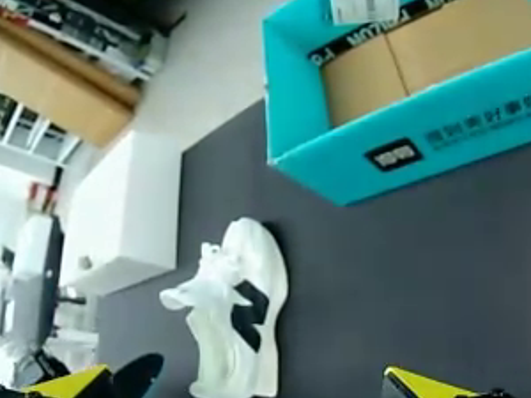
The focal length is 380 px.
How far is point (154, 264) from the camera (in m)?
0.760
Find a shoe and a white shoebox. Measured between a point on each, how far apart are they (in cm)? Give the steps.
Shoe: at (234, 298), depth ≈ 52.7 cm
White shoebox: at (119, 241), depth ≈ 70.2 cm
Offset across the image ≈ 24.6 cm
Depth offset = 70.2 - 52.7 = 17.5 cm
Distance = √(offset across the image² + depth offset²) = √(24.6² + 17.5²) = 30.2 cm
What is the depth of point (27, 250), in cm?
175.4
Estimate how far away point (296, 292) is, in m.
0.549
